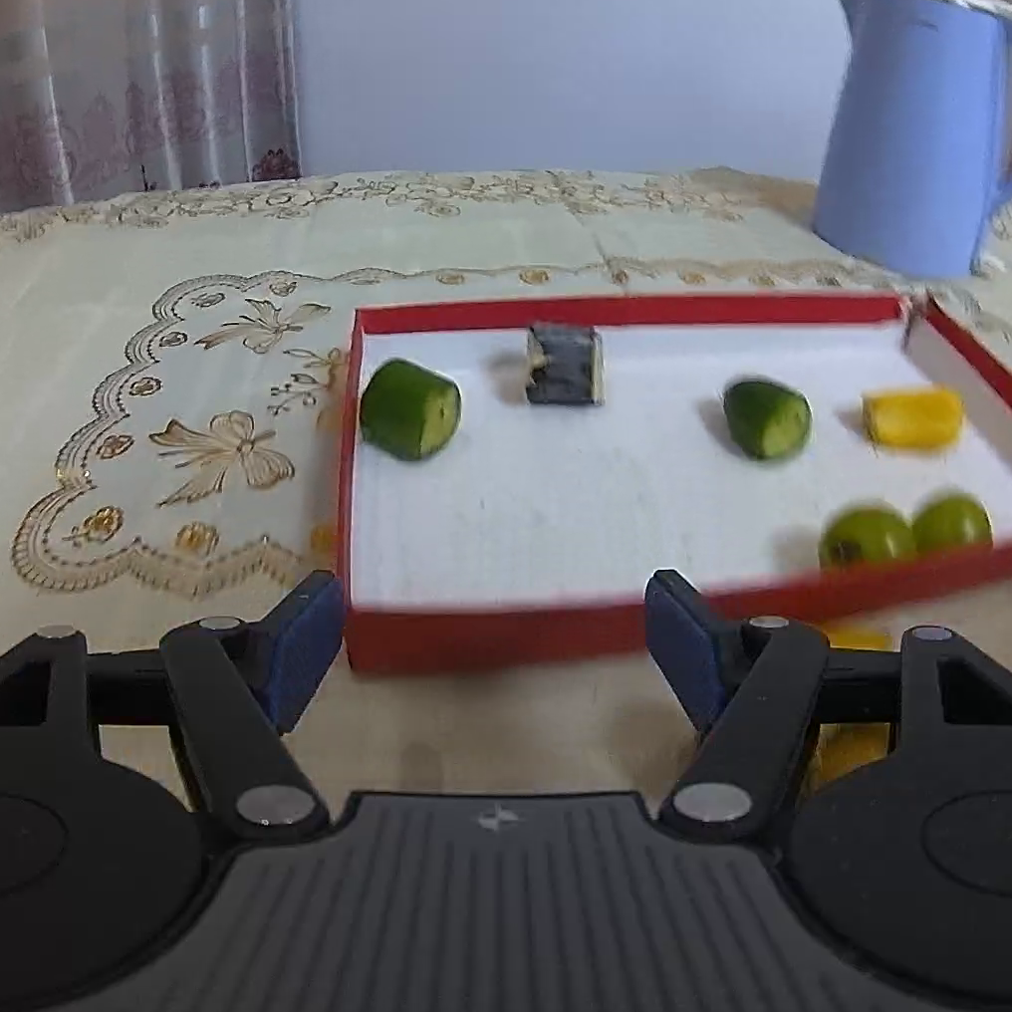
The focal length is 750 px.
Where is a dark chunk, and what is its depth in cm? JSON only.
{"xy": [563, 365], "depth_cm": 31.6}
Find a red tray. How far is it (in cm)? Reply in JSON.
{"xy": [1001, 382], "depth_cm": 32.0}
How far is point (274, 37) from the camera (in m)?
1.22
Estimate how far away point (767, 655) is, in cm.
8.8
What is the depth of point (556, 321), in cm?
36.2
